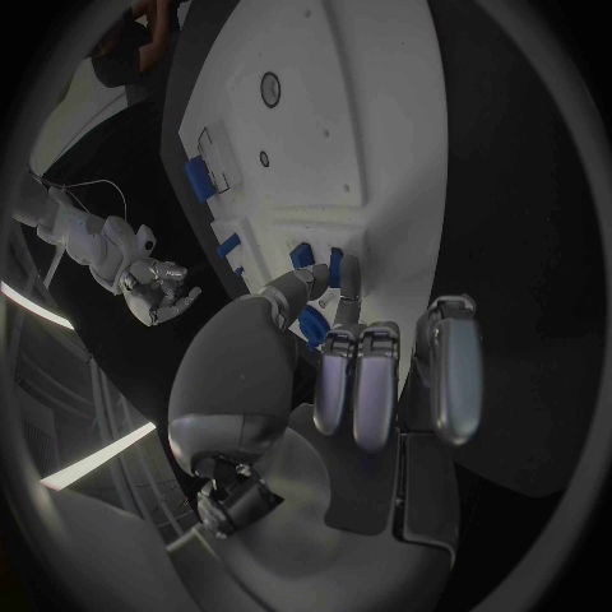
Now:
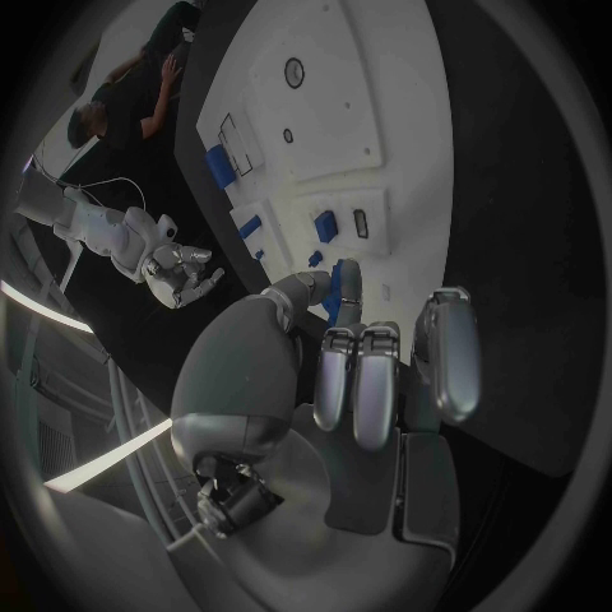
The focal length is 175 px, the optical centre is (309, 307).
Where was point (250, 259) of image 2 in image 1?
[232, 273]
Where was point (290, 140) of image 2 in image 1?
[266, 164]
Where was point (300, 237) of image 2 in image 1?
[278, 262]
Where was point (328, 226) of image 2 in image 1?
[304, 260]
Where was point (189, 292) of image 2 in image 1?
[165, 310]
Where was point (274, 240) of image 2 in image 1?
[253, 260]
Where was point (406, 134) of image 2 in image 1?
[392, 171]
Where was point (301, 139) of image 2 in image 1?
[278, 164]
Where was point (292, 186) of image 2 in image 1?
[270, 211]
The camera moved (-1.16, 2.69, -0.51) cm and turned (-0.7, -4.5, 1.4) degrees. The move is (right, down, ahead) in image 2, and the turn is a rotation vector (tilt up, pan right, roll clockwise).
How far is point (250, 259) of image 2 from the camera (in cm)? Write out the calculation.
Same point in image 1: (232, 273)
Lens distortion: too large to triangulate
Estimated depth ≈ 46.0 cm
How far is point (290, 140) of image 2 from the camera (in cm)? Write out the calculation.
Same point in image 1: (266, 164)
Lens distortion: too large to triangulate
Estimated depth ≈ 14.0 cm
